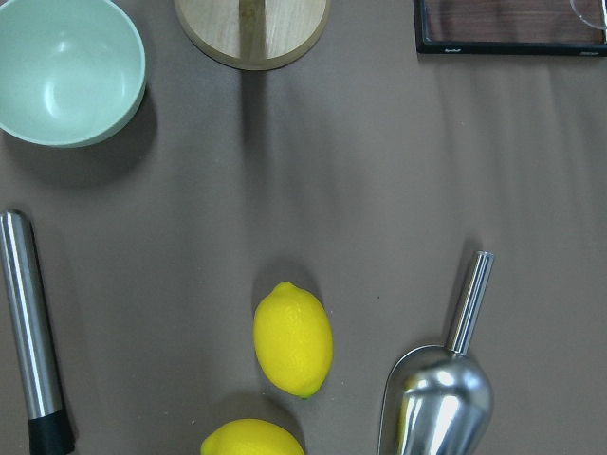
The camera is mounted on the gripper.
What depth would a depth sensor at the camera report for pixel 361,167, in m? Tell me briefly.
0.419 meters, roughly.
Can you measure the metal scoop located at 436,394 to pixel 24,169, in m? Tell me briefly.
Close to 0.414 meters.
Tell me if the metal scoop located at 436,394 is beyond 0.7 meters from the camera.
No
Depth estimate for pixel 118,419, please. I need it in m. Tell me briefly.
Roughly 0.373 meters from the viewpoint.
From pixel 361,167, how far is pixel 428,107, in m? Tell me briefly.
Roughly 0.092 meters in a straight line.
